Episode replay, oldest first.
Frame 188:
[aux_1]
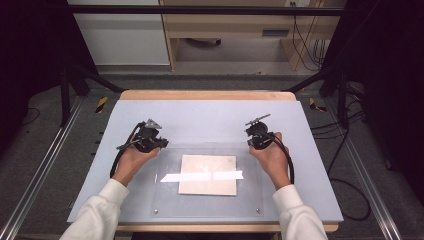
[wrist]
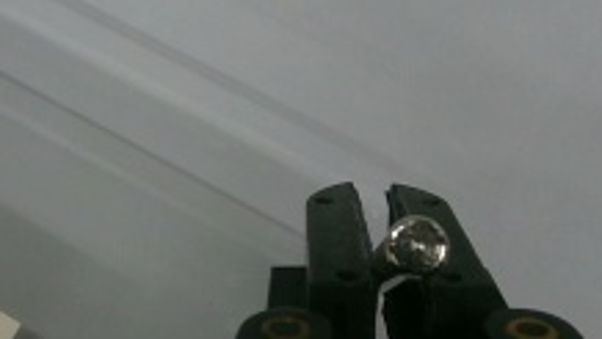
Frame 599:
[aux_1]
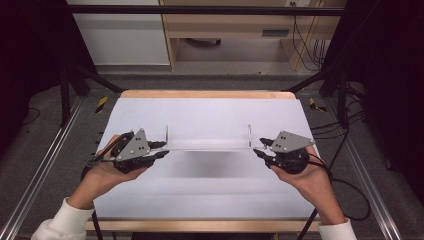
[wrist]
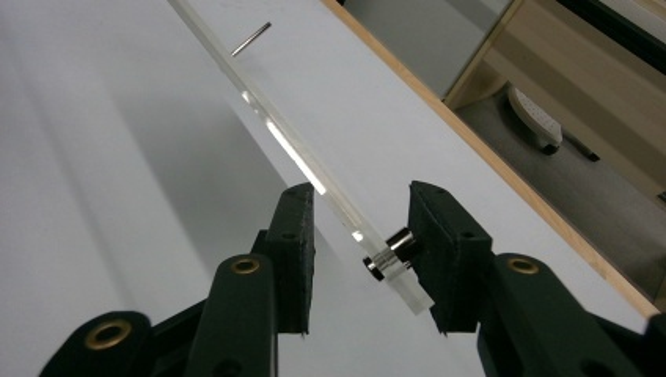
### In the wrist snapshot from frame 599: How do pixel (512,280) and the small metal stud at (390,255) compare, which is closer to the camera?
pixel (512,280)

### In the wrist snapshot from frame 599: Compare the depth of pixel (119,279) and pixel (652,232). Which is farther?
pixel (652,232)

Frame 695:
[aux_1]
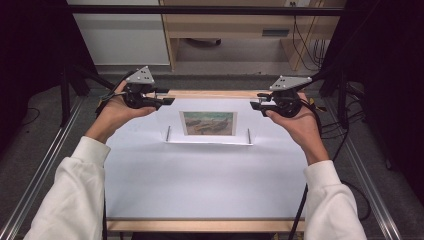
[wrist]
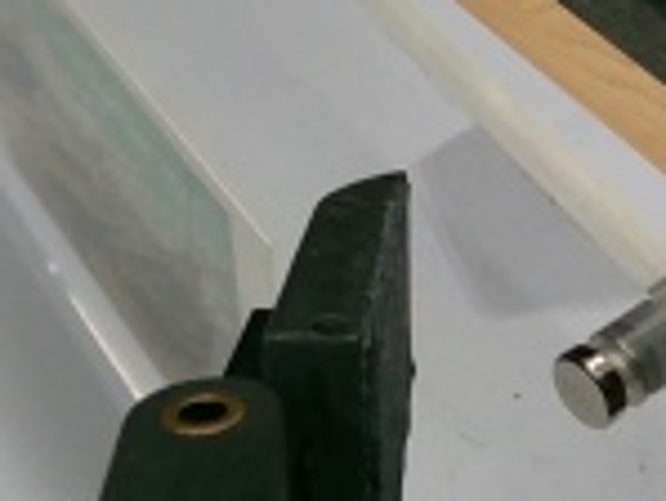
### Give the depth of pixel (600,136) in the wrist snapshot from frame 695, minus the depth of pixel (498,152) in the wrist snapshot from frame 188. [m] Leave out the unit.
0.267

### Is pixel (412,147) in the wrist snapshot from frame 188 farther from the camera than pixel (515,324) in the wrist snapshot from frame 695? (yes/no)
yes

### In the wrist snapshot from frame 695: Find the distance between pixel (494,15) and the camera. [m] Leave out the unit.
0.501

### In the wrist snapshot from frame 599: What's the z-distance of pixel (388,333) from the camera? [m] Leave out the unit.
0.268

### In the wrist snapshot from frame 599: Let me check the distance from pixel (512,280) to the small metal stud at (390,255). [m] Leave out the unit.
0.035

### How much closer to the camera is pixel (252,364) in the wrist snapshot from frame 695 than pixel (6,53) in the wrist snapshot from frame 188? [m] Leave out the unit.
0.080

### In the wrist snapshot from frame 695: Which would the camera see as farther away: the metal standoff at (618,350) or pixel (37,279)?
pixel (37,279)

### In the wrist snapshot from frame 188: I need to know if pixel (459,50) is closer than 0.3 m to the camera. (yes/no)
yes

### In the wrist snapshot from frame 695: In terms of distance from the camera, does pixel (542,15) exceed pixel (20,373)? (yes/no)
yes

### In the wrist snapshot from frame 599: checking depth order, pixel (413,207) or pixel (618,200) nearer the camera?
pixel (413,207)

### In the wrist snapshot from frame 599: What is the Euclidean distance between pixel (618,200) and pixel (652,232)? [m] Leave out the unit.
0.191

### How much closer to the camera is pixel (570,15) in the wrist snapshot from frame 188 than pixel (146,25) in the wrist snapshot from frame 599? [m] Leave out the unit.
0.224

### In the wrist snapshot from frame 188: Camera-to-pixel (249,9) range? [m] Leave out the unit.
0.169

